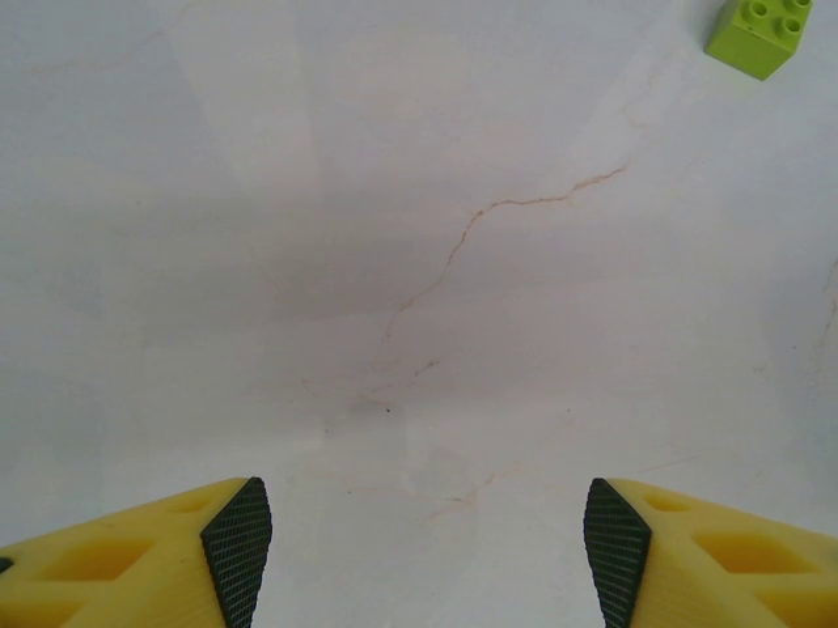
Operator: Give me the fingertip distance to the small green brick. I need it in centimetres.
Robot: 25.2cm
